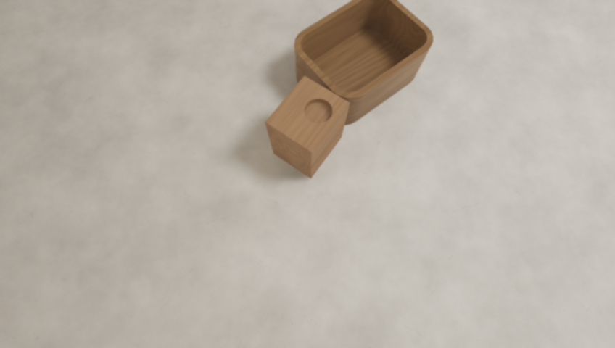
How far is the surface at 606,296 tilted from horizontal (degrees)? 0
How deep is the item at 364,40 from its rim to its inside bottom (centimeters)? 5.0
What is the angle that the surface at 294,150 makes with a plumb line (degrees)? 0
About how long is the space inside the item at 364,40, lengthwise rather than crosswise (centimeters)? 12.2
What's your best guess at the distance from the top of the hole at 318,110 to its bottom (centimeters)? 0.7
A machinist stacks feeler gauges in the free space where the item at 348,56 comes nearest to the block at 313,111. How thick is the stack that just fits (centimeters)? 1.0
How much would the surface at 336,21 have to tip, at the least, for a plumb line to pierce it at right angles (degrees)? 90
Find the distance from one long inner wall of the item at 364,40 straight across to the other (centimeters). 8.9
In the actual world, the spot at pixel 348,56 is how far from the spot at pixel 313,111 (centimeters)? 13.8
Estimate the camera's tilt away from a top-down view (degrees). 19
